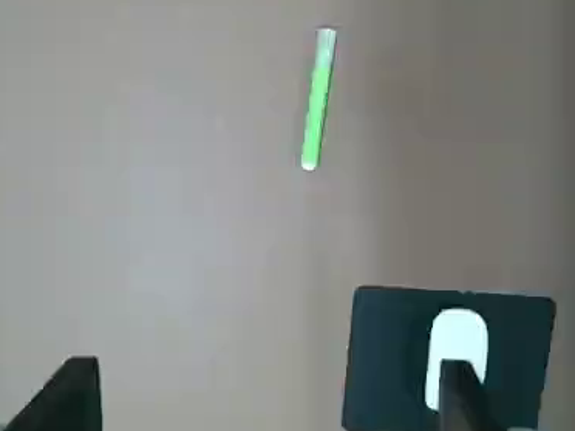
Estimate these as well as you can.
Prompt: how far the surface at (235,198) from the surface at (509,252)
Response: 279 millimeters

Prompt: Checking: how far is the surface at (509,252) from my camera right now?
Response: 599 millimeters

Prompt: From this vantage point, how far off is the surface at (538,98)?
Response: 563 millimeters

